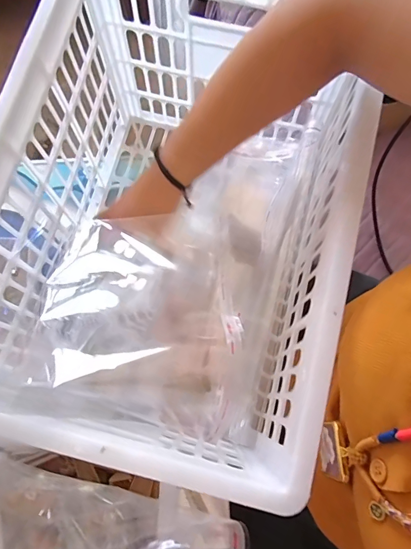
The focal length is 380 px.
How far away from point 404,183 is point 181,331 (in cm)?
42.9

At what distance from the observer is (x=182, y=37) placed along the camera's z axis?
43.0cm

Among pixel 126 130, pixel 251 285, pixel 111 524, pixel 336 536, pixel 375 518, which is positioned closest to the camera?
pixel 375 518

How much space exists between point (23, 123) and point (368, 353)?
32.8 centimetres

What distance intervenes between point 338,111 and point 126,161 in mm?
292

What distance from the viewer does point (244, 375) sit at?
0.444m

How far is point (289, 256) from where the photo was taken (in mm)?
426

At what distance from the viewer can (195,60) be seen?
0.452 meters

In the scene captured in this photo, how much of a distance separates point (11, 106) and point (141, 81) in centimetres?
22.8

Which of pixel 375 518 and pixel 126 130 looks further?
pixel 126 130

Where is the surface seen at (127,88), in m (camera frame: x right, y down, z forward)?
(-0.102, -0.236, 0.519)

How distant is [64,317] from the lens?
16.32 inches

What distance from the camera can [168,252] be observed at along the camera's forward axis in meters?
0.485

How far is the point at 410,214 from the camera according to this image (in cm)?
60.2

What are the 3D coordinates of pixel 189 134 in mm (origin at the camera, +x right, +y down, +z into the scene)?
(-15, -123, 357)

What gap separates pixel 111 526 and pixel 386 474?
202mm

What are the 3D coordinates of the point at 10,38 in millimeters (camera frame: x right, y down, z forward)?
(-665, -786, 1362)

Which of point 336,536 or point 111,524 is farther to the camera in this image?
point 336,536

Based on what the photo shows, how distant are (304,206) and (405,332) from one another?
0.237 m

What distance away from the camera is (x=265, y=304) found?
48.2cm

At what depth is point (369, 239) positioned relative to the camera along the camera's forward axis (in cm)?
59.3

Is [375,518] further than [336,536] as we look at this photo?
No

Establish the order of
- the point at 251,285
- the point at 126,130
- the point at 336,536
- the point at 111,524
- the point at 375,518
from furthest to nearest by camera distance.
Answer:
the point at 126,130, the point at 251,285, the point at 336,536, the point at 111,524, the point at 375,518
